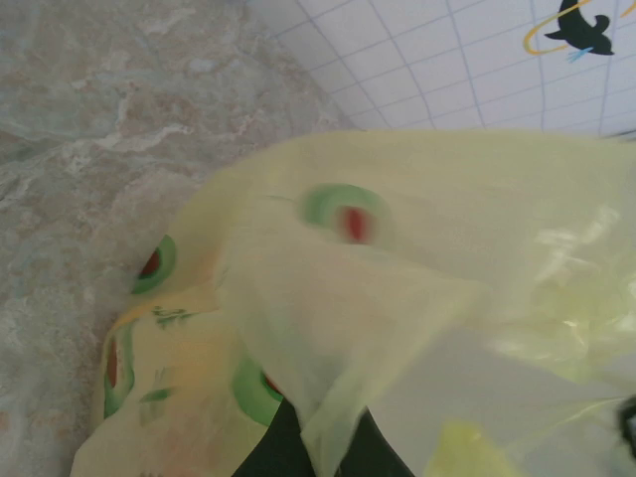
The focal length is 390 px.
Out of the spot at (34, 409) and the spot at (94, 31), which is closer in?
the spot at (34, 409)
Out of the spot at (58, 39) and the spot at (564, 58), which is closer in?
the spot at (58, 39)
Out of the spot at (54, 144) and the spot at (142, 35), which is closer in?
the spot at (54, 144)
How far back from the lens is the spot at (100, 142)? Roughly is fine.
approx. 26 centimetres
